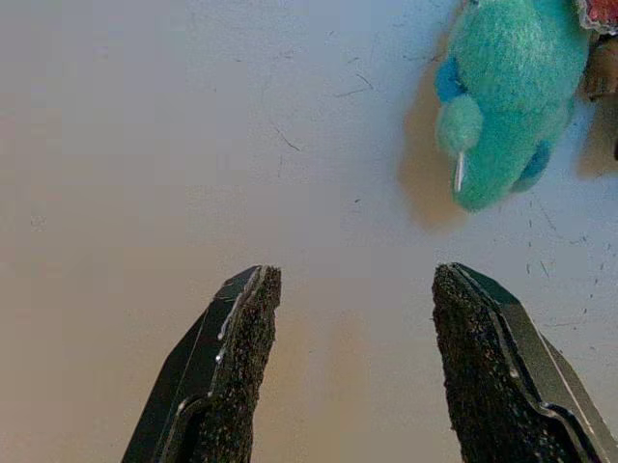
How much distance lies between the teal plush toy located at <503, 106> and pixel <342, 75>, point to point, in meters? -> roughly 0.072 meters
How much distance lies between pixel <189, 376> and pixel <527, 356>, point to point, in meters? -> roughly 0.062 meters
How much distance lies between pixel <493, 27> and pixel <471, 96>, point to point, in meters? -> roughly 0.022 meters
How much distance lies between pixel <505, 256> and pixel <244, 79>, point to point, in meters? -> roughly 0.145 meters
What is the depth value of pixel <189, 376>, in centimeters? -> roughly 7.2 centimeters
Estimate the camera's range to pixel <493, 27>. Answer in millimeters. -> roughly 129 millimeters
